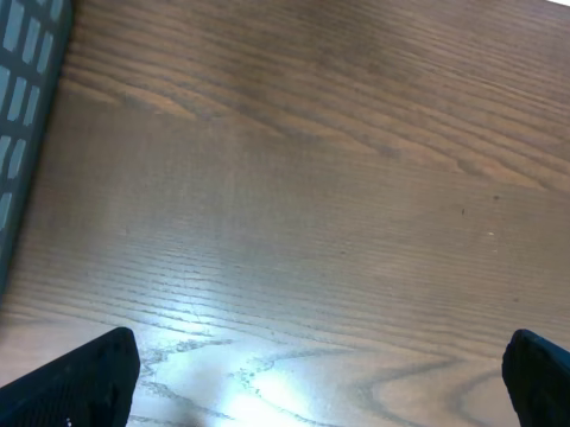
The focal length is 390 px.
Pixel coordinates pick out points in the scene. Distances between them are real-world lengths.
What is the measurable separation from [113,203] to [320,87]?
19.9 cm

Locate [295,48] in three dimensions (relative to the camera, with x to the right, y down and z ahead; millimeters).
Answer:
(9, -143, 334)

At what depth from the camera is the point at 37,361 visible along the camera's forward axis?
0.325m

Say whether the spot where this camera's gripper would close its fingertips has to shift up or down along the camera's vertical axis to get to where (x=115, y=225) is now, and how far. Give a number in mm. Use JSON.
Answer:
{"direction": "up", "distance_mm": 24}

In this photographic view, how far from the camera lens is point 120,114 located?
32.2 cm

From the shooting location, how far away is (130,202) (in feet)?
1.071

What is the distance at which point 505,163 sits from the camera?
0.363 metres

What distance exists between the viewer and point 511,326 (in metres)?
0.373

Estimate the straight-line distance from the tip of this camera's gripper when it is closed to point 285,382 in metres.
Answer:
0.281

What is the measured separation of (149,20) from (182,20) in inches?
1.02

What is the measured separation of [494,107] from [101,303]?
39.7 centimetres

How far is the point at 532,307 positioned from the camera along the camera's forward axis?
0.375 meters

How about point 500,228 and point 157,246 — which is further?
point 500,228

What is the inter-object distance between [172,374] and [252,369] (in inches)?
2.65

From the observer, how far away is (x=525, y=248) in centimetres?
37.0

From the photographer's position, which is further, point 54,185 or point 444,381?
point 444,381

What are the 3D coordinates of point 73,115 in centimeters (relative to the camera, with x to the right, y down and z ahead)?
(-16.6, -7.7, 31.8)

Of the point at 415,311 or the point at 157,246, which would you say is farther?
the point at 415,311

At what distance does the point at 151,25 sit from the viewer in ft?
1.051

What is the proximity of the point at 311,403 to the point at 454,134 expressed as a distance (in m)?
0.286

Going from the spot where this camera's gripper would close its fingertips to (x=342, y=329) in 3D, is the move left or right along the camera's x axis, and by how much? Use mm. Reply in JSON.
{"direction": "right", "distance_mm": 47}

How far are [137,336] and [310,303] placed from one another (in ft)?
0.488

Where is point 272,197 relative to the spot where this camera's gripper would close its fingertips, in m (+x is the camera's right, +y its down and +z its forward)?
(-0.017, -0.048, 0.244)

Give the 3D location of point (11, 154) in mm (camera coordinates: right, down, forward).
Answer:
(-183, -39, 274)

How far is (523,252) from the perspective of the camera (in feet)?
1.214
